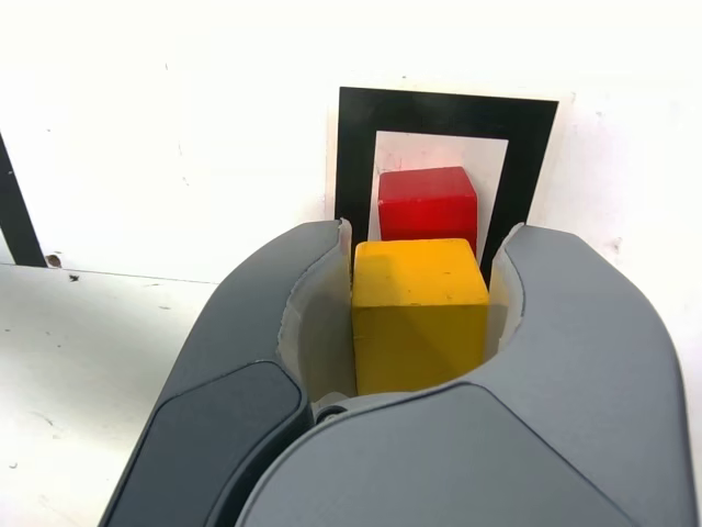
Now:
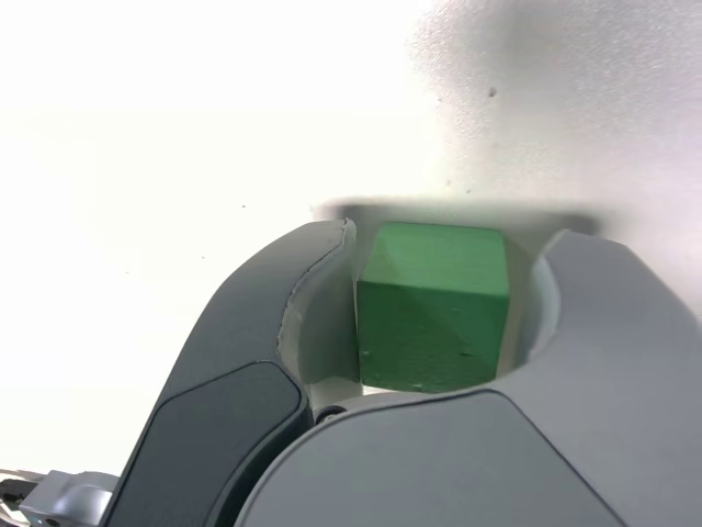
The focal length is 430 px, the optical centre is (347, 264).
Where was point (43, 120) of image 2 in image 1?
out of view
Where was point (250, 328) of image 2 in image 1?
on the gripper
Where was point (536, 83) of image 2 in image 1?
out of view
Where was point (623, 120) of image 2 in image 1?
out of view
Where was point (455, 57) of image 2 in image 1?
out of view
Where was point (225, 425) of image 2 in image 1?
on the gripper
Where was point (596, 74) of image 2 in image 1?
out of view
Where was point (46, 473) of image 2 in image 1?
out of view
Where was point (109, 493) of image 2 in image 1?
out of view
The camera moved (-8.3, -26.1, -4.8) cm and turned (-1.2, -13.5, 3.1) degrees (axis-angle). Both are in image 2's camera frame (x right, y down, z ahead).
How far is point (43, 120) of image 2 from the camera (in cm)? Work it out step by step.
Same point in image 1: out of view, so can't triangulate
Depth by eye ~ 16.2 cm
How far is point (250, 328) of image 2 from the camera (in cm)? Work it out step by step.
Same point in image 1: it moves with the camera, so can't triangulate
Depth by eye ~ 8.2 cm
